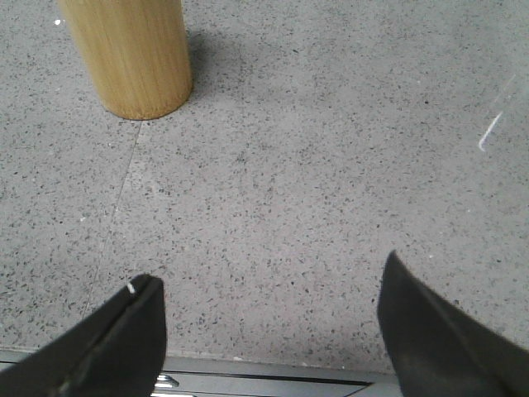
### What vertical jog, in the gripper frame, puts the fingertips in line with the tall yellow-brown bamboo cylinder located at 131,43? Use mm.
up: 66

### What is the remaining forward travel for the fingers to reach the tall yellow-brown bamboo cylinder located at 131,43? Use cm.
19.0

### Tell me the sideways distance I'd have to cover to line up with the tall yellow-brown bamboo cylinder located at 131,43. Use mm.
left: 91

